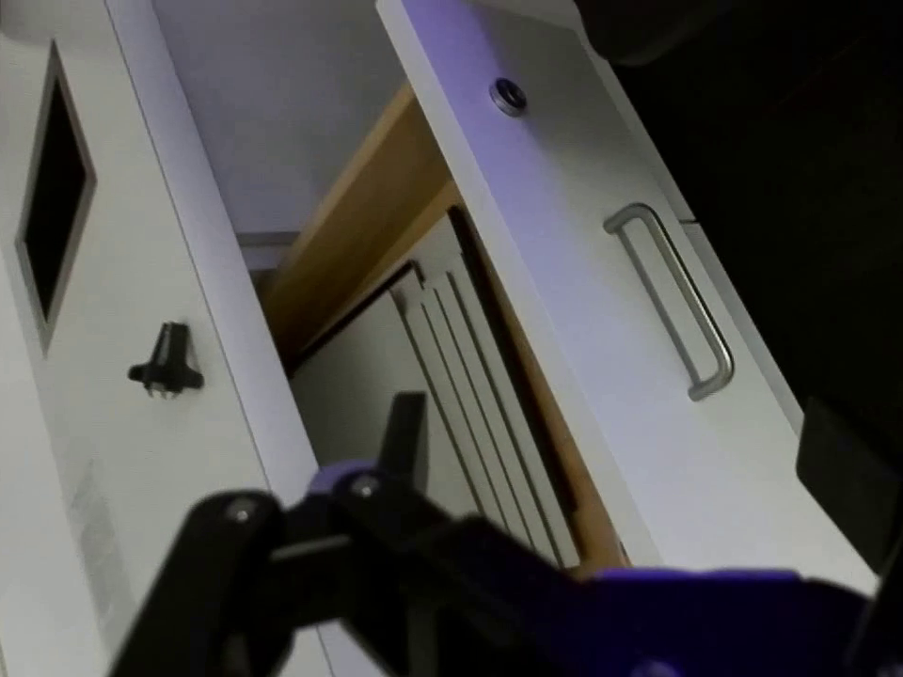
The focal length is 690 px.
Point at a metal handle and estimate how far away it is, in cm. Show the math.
Location: (707, 386)
Endpoints: (626, 207), (718, 390)
Apparent size = sqrt((718 - 626)^2 + (390 - 207)^2) = 205 px
Actual size ≈ 11.1 cm
Depth = focal length * actual size / apparent size = 690 * 11.1 / 205 = 37.4 cm
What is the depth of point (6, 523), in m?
0.867
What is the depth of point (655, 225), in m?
0.372
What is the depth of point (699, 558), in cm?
30.0
